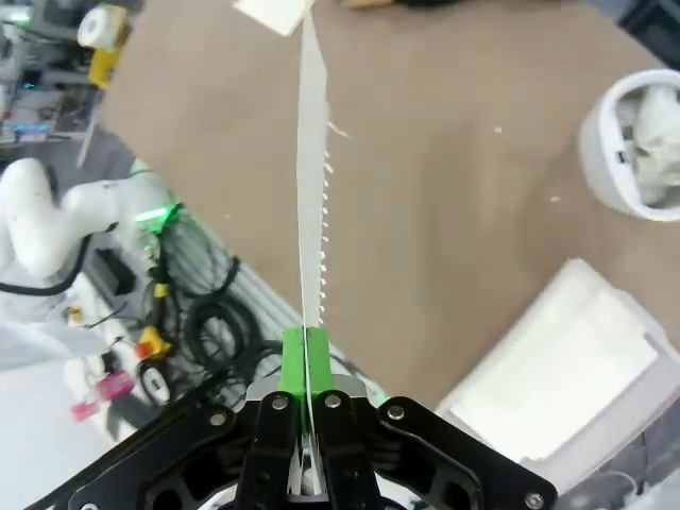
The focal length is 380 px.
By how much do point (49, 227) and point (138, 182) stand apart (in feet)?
0.884

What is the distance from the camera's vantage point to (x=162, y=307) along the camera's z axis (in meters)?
0.886

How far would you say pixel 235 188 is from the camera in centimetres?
59.5

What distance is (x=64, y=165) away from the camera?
7.796ft

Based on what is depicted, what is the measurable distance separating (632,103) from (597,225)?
0.159 metres

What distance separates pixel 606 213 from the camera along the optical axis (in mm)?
377

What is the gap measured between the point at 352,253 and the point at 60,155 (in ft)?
9.929

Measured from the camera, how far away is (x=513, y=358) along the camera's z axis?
44.3 cm

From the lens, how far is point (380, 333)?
53.3 cm

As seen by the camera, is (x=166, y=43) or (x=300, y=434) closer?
(x=300, y=434)

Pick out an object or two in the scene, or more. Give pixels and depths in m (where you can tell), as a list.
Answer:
- sheet [310,181]
- bin [606,160]: 0.272 m

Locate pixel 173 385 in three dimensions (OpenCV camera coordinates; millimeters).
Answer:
(-437, 316, 914)

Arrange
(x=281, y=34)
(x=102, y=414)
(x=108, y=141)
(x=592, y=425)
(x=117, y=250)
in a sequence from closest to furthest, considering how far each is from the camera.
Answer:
1. (x=592, y=425)
2. (x=281, y=34)
3. (x=117, y=250)
4. (x=102, y=414)
5. (x=108, y=141)

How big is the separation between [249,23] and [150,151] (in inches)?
12.37

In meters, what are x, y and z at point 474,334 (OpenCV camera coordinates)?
(0.174, 0.091, 0.476)

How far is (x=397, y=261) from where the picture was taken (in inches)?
19.78

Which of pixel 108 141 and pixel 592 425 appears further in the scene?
pixel 108 141

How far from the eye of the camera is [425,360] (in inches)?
20.14
